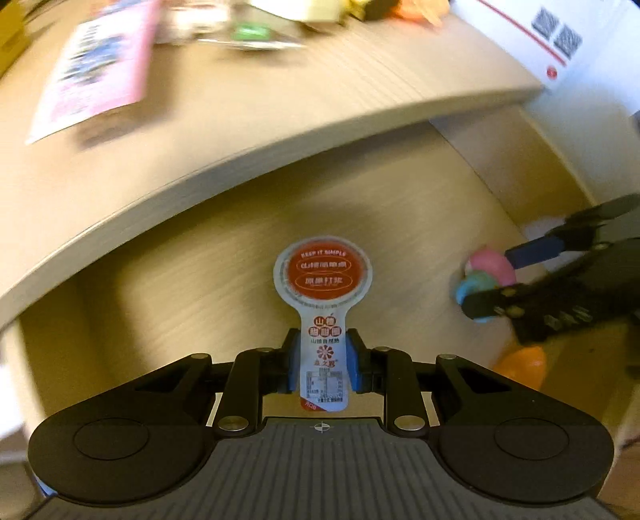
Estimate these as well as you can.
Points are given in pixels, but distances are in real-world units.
The point at <154, 121> and the point at <545, 143> are 32.8 cm apart.
Of the point at <405, 340> and the point at <154, 121>, the shallower in depth is the point at <154, 121>.
The depth at the point at <218, 125> is 9.9 cm.
Of the point at <545, 143> and the point at <247, 130>, the more distant from the viewpoint is the point at <545, 143>.
The distance from the camera to the point at <241, 261> is 20.0 cm.
Along the camera's viewing axis, the point at <205, 215> is 20.6 cm out.
